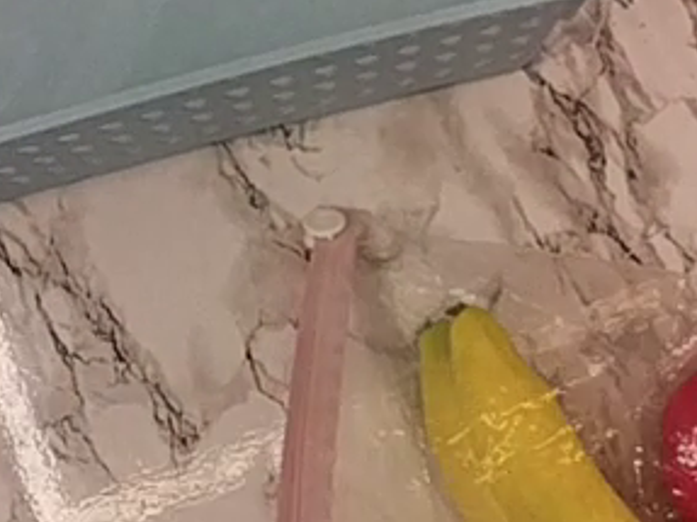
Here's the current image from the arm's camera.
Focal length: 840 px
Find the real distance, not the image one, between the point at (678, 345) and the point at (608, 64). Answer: around 121 mm
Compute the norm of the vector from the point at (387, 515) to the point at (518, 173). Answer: around 143 mm
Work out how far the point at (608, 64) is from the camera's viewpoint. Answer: around 338 mm
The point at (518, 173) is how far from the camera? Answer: around 329 mm
